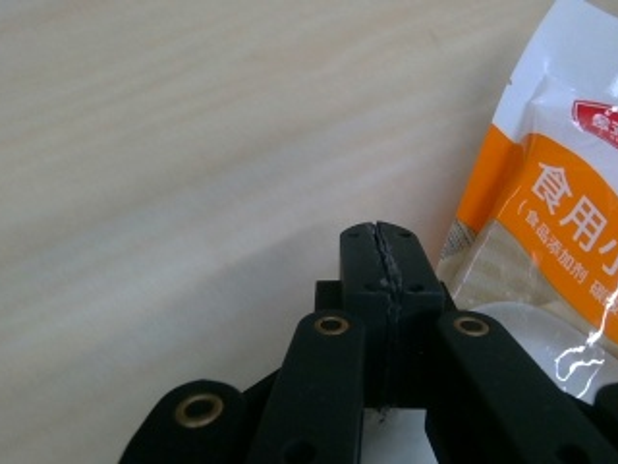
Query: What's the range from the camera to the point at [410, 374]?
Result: 80 mm
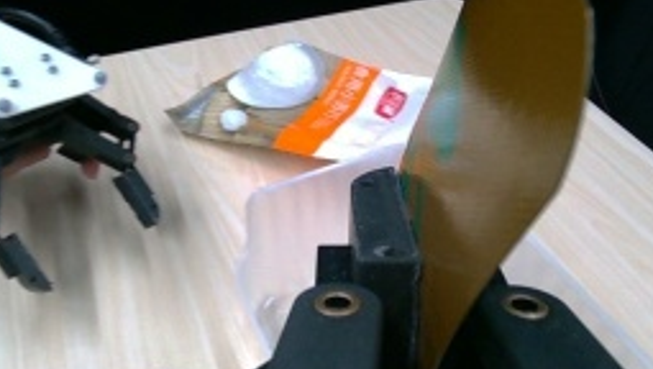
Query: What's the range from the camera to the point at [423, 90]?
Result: 498 mm
